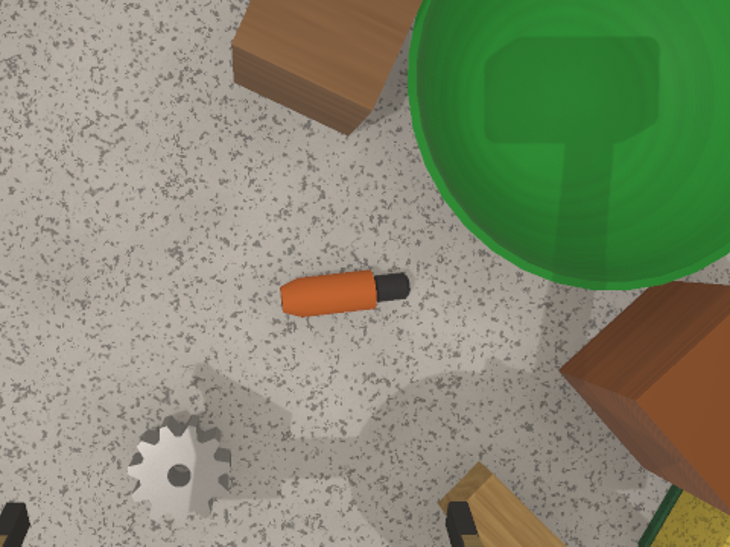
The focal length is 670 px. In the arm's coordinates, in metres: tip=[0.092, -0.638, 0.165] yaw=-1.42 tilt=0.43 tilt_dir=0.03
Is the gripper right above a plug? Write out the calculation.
Plug: pixel (341, 292)
Where the gripper would land: (240, 407)
Error right in the image ≈ 0.038 m
Error up in the image ≈ 0.047 m
Image right, in the arm's axes = (cos(yaw), sin(yaw)) = (cos(-1.42), sin(-1.42)) = (0.150, -0.989)
Image up, in the arm's axes = (-sin(yaw), cos(yaw)) = (0.989, 0.150)
Move = error right · image right + error up · image up = 0.038 · (0.150, -0.989) + 0.047 · (0.989, 0.150) = (0.052, -0.031) m
New position = tip + move = (0.092, -0.638) + (0.052, -0.031) = (0.144, -0.669) m
Length of the move = √(0.052² + (-0.031)²) = 0.061 m
Lined up (within 0.02 m)? 0.061 ≥ 0.02, so no
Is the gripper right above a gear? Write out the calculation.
Gear: pixel (174, 482)
Where the gripper would land: (240, 407)
Error right in the image ≈ -0.025 m
Error up in the image ≈ -0.025 m
Image right, in the arm's axes = (cos(yaw), sin(yaw)) = (cos(-1.42), sin(-1.42)) = (0.150, -0.989)
Image up, in the arm's axes = (-sin(yaw), cos(yaw)) = (0.989, 0.150)
Move = error right · image right + error up · image up = -0.025 · (0.150, -0.989) + (-0.025) · (0.989, 0.150) = (-0.028, 0.021) m
New position = tip + move = (0.092, -0.638) + (-0.028, 0.021) = (0.064, -0.617) m
Length of the move = √((-0.028)² + 0.021²) = 0.035 m
Lined up (within 0.02 m)? 0.035 ≥ 0.02, so no
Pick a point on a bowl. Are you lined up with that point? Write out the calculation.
Bowl: pixel (596, 131)
Where the gripper would land: (240, 407)
Error right in the image ≈ 0.142 m
Error up in the image ≈ 0.110 m
Image right, in the arm's axes = (cos(yaw), sin(yaw)) = (cos(-1.42), sin(-1.42)) = (0.150, -0.989)
Image up, in the arm's axes = (-sin(yaw), cos(yaw)) = (0.989, 0.150)
Move = error right · image right + error up · image up = 0.142 · (0.150, -0.989) + 0.110 · (0.989, 0.150) = (0.130, -0.124) m
New position = tip + move = (0.092, -0.638) + (0.130, -0.124) = (0.222, -0.762) m
Length of the move = √(0.130² + (-0.124)²) = 0.180 m
Lined up (within 0.02 m)? 0.180 ≥ 0.02, so no
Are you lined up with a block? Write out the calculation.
Block: pixel (499, 512)
Where the gripper would land: (240, 407)
Error right in the image ≈ 0.099 m
Error up in the image ≈ -0.037 m
Image right, in the arm's axes = (cos(yaw), sin(yaw)) = (cos(-1.42), sin(-1.42)) = (0.150, -0.989)
Image up, in the arm's axes = (-sin(yaw), cos(yaw)) = (0.989, 0.150)
Move = error right · image right + error up · image up = 0.099 · (0.150, -0.989) + (-0.037) · (0.989, 0.150) = (-0.022, -0.103) m
New position = tip + move = (0.092, -0.638) + (-0.022, -0.103) = (0.070, -0.741) m
Length of the move = √((-0.022)² + (-0.103)²) = 0.105 m
Lined up (within 0.02 m)? 0.105 ≥ 0.02, so no
